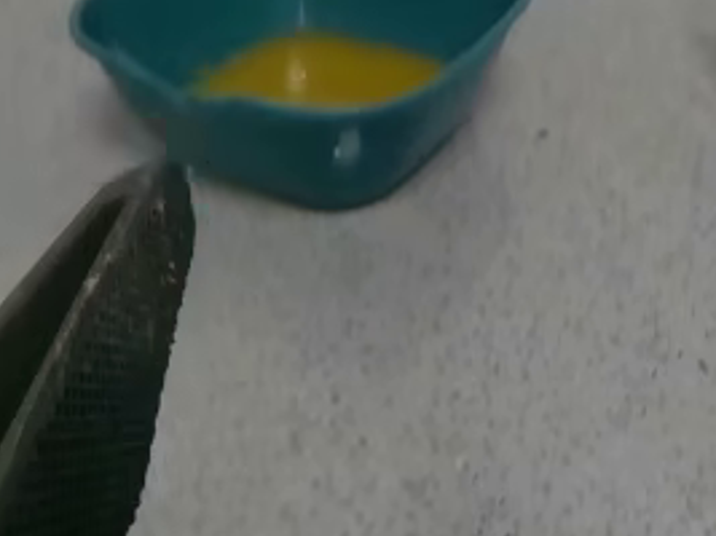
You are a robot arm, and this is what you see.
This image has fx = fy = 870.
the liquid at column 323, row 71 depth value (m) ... 0.55
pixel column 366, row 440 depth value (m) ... 0.35
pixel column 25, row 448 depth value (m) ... 0.08
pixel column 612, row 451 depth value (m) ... 0.34
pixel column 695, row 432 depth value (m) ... 0.34
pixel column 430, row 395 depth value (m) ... 0.36
